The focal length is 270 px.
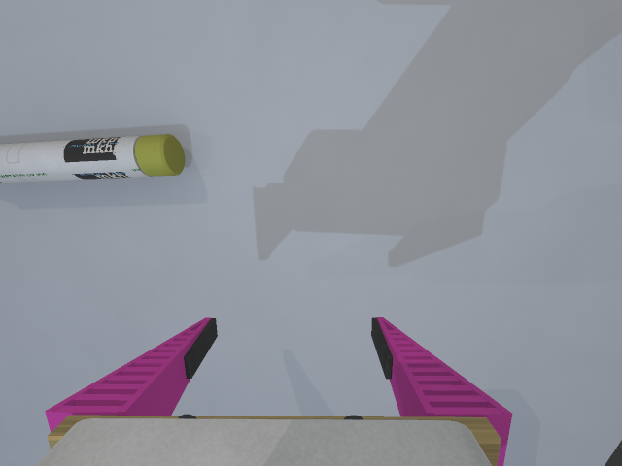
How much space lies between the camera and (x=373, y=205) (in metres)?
0.133

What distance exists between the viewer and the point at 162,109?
129 millimetres

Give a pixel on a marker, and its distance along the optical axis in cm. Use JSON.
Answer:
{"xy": [91, 158], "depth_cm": 12.0}

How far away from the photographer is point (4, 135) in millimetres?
140

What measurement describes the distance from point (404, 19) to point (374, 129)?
42 millimetres

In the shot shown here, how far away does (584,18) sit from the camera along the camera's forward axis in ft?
0.340

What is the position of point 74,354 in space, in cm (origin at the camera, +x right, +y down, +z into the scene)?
(-16.1, 8.3, 18.5)

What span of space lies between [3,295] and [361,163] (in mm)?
236

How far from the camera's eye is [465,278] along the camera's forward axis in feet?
0.462

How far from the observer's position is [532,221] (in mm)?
129

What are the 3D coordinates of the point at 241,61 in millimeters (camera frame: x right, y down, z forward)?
(-30, -75, 119)

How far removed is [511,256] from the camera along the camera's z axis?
13.5 centimetres

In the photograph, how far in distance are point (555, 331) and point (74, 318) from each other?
0.284 meters

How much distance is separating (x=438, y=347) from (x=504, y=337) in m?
0.035

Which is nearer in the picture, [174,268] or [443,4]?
[443,4]

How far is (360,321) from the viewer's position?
6.11 inches

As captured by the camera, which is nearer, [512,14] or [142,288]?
[512,14]
